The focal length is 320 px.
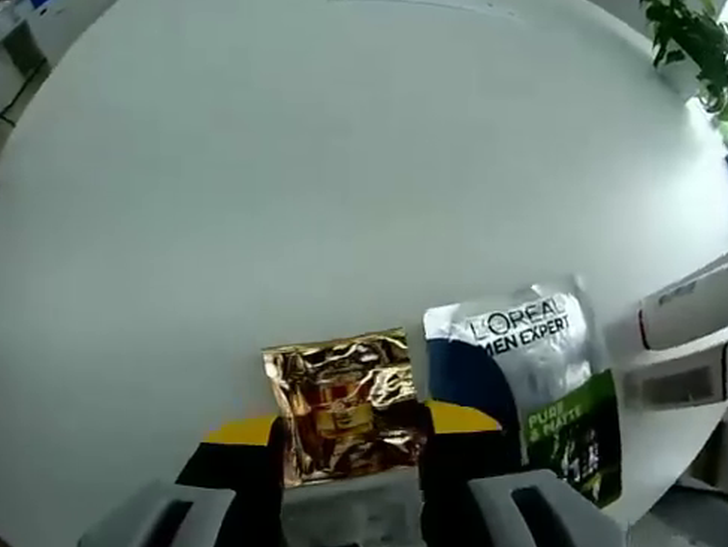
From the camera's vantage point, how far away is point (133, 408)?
0.12m

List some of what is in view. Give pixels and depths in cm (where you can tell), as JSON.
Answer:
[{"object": "white round table", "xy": [311, 159], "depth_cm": 17.7}, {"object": "crumpled gold sachet", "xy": [341, 405], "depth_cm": 11.7}, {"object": "potted plant", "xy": [700, 47]}]

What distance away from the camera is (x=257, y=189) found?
16.7 cm

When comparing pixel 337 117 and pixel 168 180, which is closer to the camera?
pixel 168 180

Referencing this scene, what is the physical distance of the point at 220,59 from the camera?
0.21 meters

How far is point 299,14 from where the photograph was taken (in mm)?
251

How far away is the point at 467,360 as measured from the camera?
5.49 inches

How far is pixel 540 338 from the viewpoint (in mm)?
148

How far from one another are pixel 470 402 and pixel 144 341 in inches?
6.45

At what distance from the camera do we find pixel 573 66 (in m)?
0.28

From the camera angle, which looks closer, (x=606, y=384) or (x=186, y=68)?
(x=606, y=384)

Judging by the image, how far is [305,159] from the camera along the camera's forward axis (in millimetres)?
177

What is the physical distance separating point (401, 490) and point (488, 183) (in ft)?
0.59

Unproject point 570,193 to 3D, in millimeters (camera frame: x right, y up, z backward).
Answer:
(152, 57, -191)

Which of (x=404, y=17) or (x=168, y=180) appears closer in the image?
(x=168, y=180)

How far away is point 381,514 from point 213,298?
0.439 ft

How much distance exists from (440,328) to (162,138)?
219 mm

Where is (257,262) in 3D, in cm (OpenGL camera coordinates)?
(-5.3, 0.5, -15.2)
